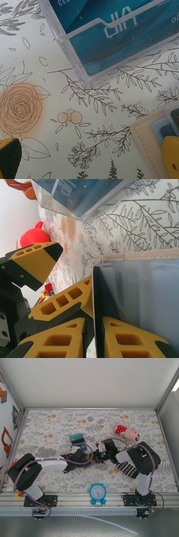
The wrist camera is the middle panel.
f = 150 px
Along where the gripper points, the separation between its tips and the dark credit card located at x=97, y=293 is 2.6 cm.
